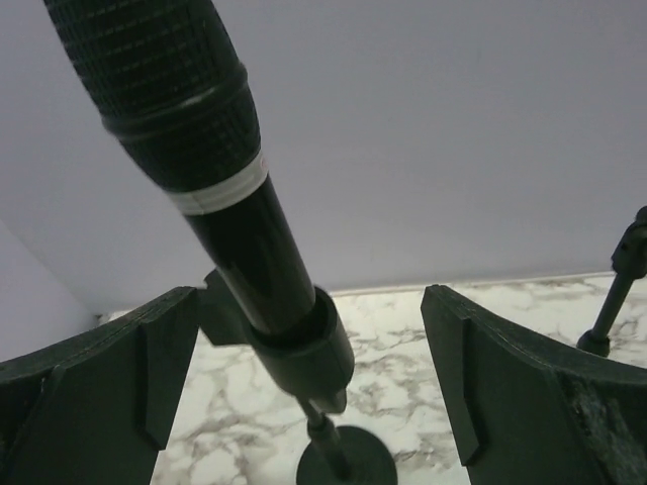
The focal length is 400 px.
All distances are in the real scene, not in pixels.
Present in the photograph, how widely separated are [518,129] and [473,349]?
40.6cm

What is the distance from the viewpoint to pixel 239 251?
14.3 cm

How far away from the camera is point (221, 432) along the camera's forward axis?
49.6cm

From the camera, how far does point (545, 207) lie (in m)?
0.503

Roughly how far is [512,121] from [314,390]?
37.5cm

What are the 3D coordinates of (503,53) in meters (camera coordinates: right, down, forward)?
(0.173, -0.187, 0.383)

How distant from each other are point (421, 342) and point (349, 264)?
15.1cm

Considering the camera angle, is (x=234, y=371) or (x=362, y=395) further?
(x=234, y=371)

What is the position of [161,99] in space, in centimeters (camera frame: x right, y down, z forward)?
(-4.4, -3.8, 10.4)

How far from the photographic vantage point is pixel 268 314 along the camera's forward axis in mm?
167

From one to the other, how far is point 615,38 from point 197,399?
62.5 centimetres

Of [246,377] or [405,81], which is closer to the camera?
[405,81]

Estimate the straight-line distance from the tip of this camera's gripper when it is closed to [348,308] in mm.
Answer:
459

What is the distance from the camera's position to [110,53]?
100 millimetres

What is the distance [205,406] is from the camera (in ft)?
1.727

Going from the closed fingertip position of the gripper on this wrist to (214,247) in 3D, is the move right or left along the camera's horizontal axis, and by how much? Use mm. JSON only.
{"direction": "left", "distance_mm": 34}

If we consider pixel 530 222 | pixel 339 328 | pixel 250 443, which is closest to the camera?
pixel 339 328

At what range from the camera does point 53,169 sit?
1.661ft

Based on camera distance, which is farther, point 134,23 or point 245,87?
point 245,87

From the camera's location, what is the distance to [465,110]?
1.394 ft

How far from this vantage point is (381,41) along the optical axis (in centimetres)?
38.2

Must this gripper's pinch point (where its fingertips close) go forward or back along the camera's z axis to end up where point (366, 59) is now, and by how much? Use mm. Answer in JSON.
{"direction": "forward", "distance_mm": 245}

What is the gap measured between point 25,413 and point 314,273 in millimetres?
551

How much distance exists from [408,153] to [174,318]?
1.285 ft

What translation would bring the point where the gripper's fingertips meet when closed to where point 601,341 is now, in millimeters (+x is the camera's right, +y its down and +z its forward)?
(237, 61, 181)

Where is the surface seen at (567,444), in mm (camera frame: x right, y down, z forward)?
(39, 32, 63)

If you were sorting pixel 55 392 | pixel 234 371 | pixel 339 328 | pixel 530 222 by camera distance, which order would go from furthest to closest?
pixel 234 371 > pixel 530 222 > pixel 339 328 > pixel 55 392
